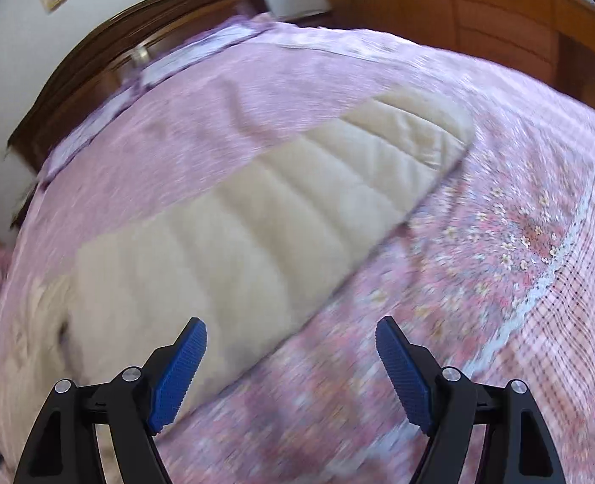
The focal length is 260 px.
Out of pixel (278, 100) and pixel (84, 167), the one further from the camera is pixel (84, 167).
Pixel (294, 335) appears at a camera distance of 14.4 cm.
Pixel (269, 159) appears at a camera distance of 24.7 cm.
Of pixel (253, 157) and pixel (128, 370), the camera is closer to pixel (128, 370).
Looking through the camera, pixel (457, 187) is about 17.4 cm away.
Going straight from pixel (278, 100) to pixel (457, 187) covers 28.9 cm.
